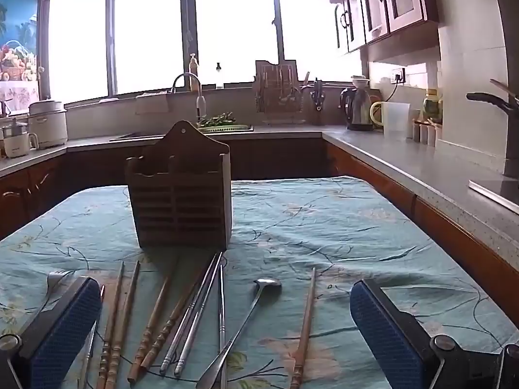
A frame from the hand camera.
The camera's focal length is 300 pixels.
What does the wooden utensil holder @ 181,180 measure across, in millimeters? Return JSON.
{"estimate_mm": 154}
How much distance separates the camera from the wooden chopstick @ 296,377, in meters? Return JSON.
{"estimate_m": 0.206}
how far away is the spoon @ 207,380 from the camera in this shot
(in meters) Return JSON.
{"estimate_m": 0.212}
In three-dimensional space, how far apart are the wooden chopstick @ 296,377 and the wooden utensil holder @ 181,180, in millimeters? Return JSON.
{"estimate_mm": 298}
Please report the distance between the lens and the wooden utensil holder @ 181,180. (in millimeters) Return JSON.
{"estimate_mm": 421}
